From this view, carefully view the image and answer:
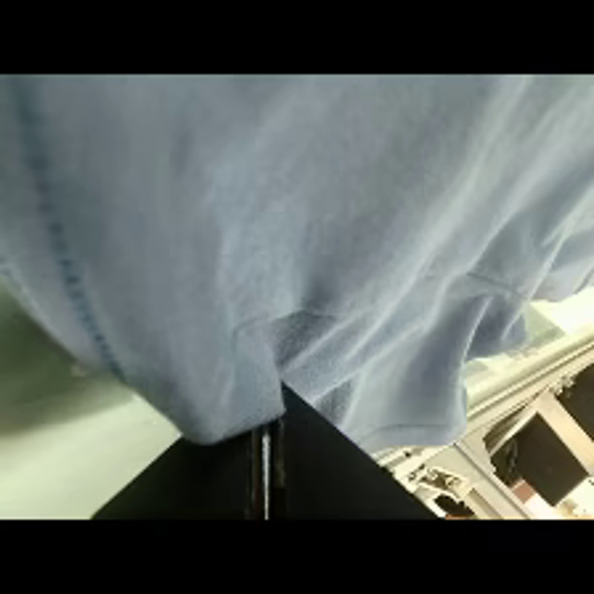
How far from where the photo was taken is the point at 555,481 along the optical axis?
0.563m

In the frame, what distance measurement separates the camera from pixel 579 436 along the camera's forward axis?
1.716ft

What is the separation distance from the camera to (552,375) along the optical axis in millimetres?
511

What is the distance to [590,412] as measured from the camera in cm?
55.0

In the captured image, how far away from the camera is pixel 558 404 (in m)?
0.540

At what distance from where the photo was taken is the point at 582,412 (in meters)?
0.551

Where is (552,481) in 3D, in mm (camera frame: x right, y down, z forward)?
(246, 155, 566)

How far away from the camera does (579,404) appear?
0.557 meters

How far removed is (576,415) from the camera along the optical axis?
0.549 metres

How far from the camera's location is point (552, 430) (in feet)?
1.753
